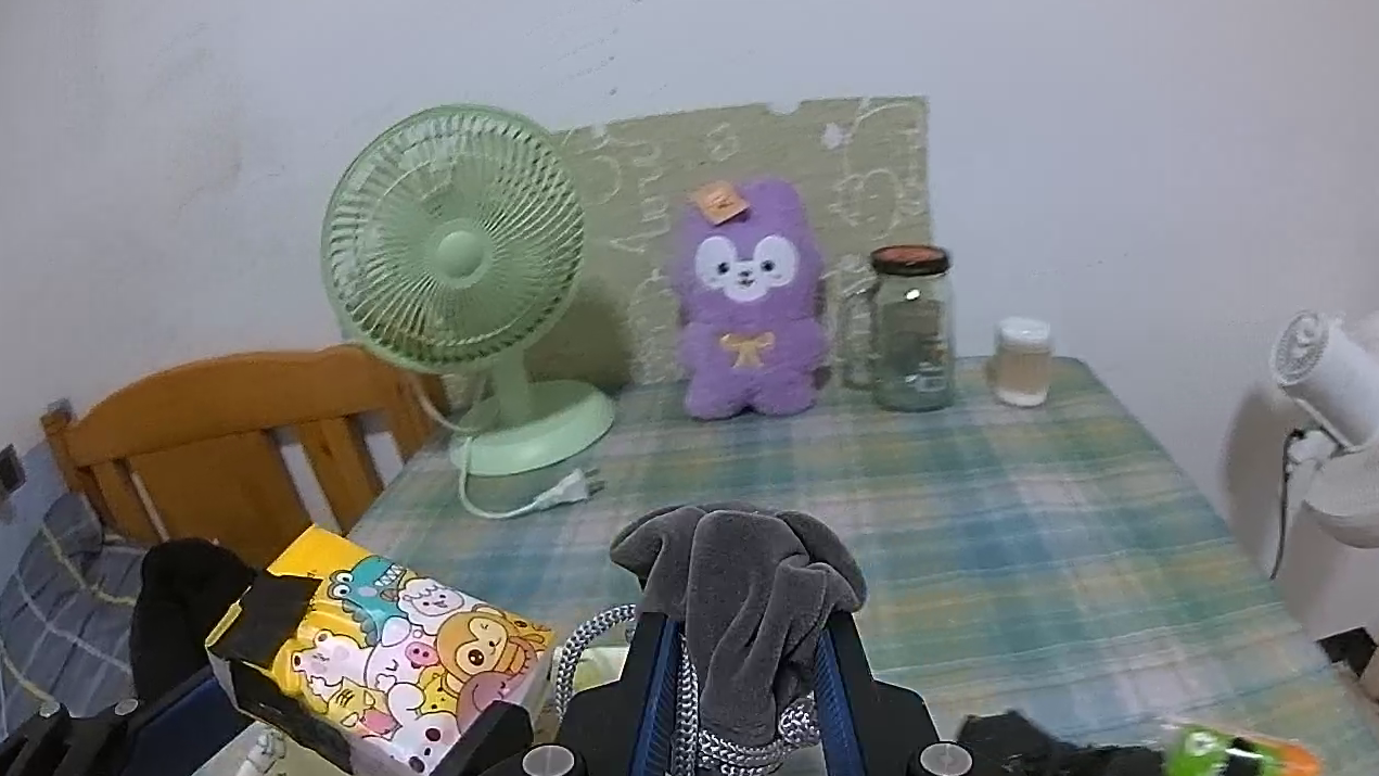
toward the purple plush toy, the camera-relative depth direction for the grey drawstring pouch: farther
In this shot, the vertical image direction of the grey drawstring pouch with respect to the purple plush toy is down.
